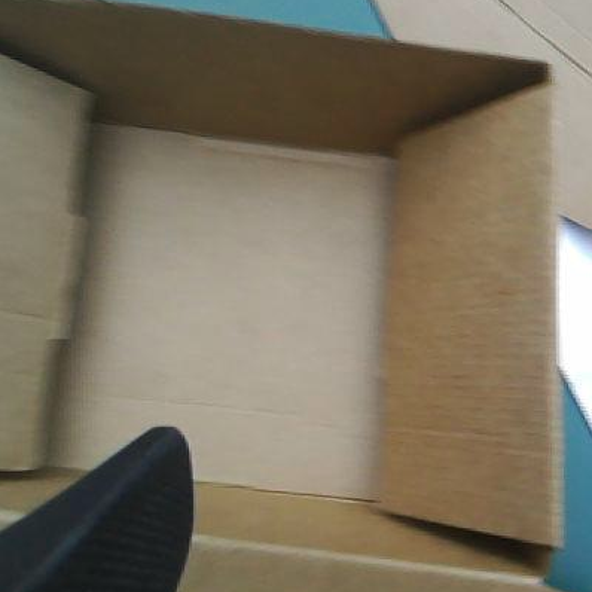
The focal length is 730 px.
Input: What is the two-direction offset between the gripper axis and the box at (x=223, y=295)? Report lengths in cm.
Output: Move the gripper 9.3 cm left and 6.3 cm down.
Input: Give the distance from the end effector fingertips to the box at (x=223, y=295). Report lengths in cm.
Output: About 27.4 cm straight-line.
